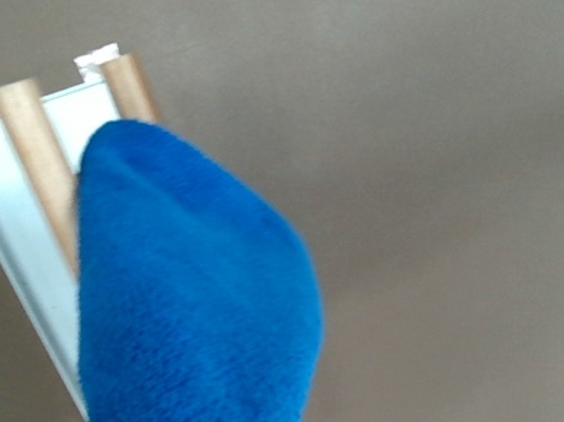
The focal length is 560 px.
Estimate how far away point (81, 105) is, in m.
0.300
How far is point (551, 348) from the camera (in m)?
0.497
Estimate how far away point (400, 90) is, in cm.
38.2
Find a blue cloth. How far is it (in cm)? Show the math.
Location: (202, 313)
Edges: (80, 374), (310, 374)
Size in the image = 310 - 80 = 230 px
Real size ~ 4.7 cm
Distance = focal length * real size / size in the image = 560 * 4.7 / 230 = 11.4 cm
